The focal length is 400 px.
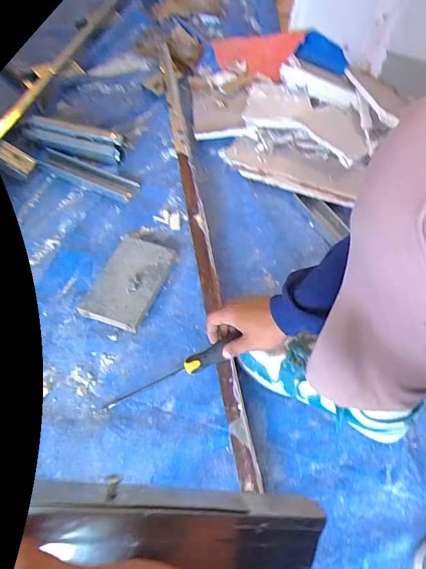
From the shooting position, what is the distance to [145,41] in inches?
40.59

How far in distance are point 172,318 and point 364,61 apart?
0.912m

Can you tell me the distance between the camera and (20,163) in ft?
2.568

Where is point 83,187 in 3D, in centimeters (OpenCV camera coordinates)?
(-26.4, -19.7, 81.1)

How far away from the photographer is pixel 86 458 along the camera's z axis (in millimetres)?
552

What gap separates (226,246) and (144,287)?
0.176 meters

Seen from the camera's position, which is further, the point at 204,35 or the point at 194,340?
the point at 204,35

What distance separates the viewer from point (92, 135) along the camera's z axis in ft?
2.683

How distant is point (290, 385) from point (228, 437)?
120 mm

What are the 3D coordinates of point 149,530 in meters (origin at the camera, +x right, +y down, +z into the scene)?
(-0.029, 0.112, 0.181)

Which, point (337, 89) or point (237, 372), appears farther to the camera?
point (337, 89)

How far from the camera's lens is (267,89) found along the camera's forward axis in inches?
36.85

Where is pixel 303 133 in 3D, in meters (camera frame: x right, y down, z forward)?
(0.203, -0.340, 0.894)

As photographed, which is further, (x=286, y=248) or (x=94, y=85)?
(x=94, y=85)

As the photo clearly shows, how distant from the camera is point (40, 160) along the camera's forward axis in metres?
0.816

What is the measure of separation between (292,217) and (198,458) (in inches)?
19.47

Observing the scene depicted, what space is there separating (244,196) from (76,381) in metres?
0.488

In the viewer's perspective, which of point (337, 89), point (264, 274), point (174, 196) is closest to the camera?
point (264, 274)

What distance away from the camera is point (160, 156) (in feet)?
2.876

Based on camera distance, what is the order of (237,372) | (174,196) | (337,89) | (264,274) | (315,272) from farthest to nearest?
(337,89)
(174,196)
(264,274)
(237,372)
(315,272)

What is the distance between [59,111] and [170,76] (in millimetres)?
283

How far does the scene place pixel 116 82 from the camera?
100.4cm

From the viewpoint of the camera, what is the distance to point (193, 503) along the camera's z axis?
0.189m
